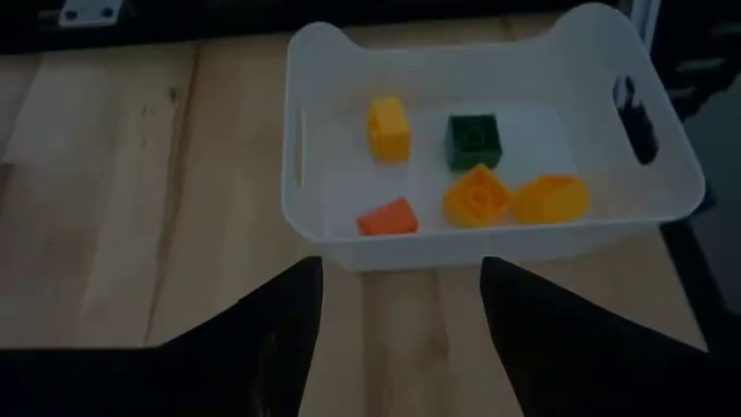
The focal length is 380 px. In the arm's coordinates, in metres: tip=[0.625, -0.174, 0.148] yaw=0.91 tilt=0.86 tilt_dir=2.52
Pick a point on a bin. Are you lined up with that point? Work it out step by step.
Bin: at (314, 152)
Going straight down, the gripper lands at: (401, 349)
Offset right in the picture ~ -0.057 m
Offset up in the picture ~ 0.128 m
Picture right, in the arm's axes = (cos(yaw), sin(yaw)) = (cos(0.91), sin(0.91)) = (0.614, 0.790)
Picture up, in the arm's axes = (-sin(yaw), cos(yaw)) = (-0.790, 0.614)
Move = offset right * picture right + offset up * picture up = -0.057 * (0.614, 0.790) + 0.128 * (-0.790, 0.614) = (-0.136, 0.034) m
New position = tip + move = (0.625, -0.174) + (-0.136, 0.034) = (0.489, -0.140) m
Distance to move = sqrt((-0.136)**2 + 0.034**2) = 0.140 m
Lined up (within 0.02 m)? 0.140 >= 0.02, so no
